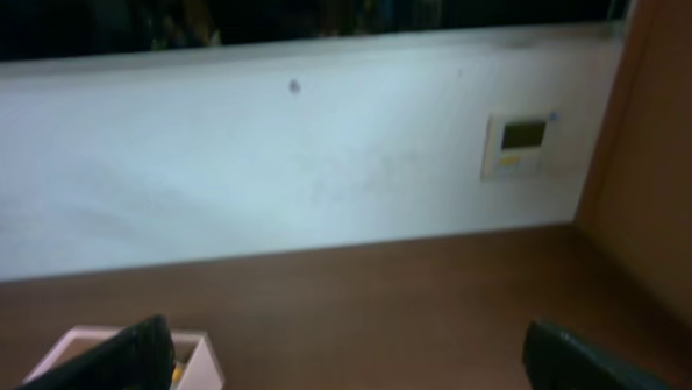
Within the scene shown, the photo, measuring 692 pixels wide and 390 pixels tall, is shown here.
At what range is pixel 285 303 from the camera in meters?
0.659

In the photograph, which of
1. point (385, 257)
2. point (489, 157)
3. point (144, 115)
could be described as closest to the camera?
point (144, 115)

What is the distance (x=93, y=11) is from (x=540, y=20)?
0.674 meters

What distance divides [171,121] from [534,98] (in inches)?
24.37

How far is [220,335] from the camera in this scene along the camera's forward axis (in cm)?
60.6

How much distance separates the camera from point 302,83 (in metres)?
0.609

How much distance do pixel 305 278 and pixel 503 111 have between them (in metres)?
0.470

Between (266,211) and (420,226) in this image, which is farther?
(420,226)

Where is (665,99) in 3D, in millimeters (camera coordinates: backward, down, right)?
(-576, -149, 500)

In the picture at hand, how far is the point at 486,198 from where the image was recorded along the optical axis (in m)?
0.758

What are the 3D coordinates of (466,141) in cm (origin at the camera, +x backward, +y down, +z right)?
(-68.7, -9.8, 22.2)

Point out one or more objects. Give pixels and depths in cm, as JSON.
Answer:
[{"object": "white wall", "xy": [275, 176], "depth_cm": 69.1}]

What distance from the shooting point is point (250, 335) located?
1.977 feet

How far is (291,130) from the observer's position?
648mm

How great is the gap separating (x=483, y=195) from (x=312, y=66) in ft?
1.367

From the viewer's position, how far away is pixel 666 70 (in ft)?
1.868

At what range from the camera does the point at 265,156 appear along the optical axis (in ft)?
2.193

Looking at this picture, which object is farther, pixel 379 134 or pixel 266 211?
pixel 266 211
